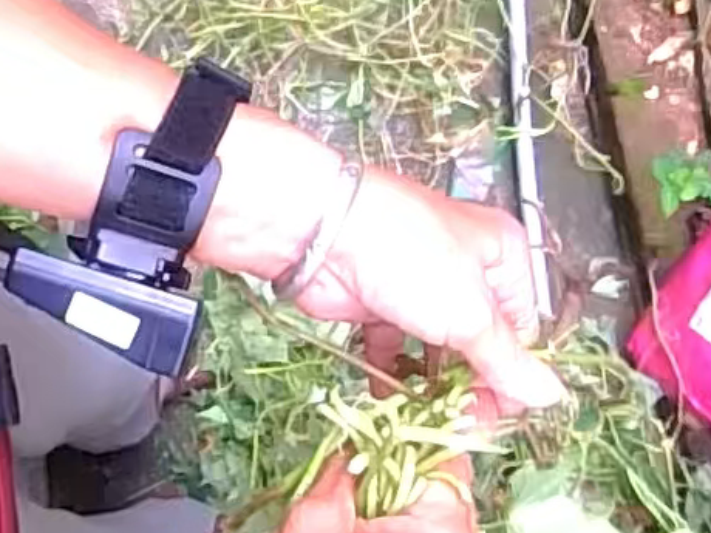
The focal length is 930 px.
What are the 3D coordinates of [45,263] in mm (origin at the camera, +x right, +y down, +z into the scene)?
(-109, -1, 326)

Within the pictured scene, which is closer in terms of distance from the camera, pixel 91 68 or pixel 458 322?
pixel 91 68

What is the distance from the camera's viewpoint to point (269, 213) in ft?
1.055

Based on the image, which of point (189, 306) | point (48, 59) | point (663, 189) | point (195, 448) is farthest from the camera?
point (195, 448)

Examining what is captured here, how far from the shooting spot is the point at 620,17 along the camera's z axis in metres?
1.266

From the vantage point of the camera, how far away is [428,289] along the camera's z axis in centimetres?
33.6

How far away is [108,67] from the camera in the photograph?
0.302 m

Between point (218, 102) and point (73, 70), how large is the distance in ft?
0.160

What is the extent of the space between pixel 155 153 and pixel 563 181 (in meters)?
1.042

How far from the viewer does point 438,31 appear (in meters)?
1.314

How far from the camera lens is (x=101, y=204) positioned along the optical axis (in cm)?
31.4

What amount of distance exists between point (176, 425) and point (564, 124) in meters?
0.653

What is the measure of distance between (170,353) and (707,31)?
42.96 inches

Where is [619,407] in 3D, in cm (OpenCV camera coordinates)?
(33.0, 17.6, 118.2)

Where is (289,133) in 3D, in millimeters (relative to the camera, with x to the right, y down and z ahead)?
(-23, -47, 324)

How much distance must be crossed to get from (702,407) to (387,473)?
872 mm

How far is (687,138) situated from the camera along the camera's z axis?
1210mm

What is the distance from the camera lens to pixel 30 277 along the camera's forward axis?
1.065 feet

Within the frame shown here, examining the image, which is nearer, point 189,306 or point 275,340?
point 189,306

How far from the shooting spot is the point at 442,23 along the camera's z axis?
1.313 m

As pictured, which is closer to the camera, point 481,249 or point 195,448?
point 481,249

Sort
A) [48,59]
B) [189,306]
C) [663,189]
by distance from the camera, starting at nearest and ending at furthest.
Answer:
[48,59] < [189,306] < [663,189]
